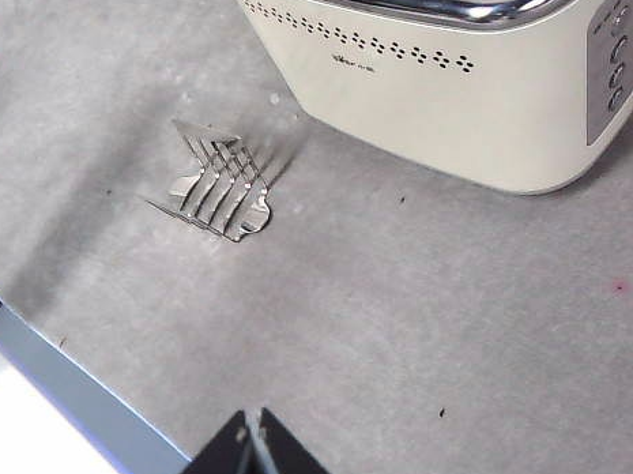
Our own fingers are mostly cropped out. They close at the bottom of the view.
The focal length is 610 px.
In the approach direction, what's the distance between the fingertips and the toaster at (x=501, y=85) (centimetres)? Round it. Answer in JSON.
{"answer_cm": 23}
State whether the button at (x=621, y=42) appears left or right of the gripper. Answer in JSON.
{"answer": "right"}
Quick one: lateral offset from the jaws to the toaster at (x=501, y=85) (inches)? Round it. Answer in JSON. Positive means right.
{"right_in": 5}
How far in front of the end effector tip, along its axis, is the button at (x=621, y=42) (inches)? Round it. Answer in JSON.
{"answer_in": 9}
